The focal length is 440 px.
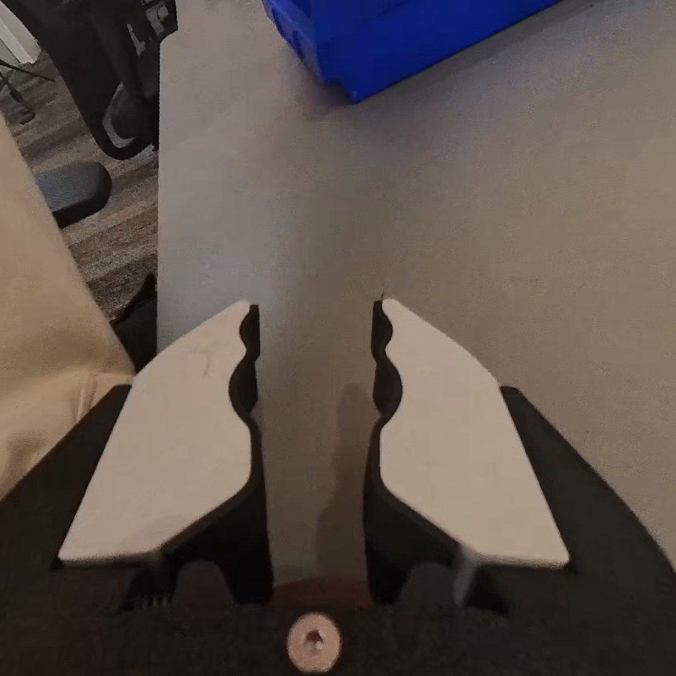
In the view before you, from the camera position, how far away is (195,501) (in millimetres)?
68

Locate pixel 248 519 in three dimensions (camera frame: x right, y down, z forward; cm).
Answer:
(-1.5, 3.0, 7.1)

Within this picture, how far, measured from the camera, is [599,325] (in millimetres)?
184

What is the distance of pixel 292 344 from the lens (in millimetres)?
225

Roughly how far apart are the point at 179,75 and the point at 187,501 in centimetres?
58.0

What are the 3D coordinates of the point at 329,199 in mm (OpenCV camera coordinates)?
(-7, -89, 286)

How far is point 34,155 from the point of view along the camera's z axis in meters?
2.52

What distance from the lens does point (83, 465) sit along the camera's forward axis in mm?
72

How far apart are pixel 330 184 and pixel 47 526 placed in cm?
26.9

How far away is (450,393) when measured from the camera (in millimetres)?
92

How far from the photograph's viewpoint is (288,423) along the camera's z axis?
198 millimetres

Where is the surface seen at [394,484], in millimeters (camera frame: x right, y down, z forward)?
(9, 24, 72)

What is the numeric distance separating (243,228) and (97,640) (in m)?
0.27

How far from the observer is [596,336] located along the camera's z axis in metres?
0.18

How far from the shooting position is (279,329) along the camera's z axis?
234 mm
